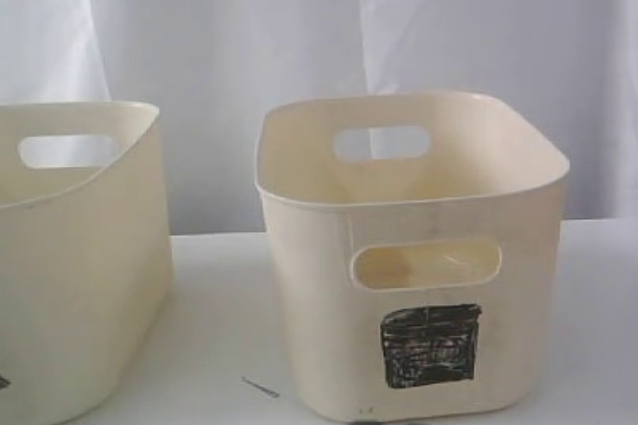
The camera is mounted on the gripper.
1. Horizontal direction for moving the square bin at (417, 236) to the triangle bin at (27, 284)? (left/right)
left
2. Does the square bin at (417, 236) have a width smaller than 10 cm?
no
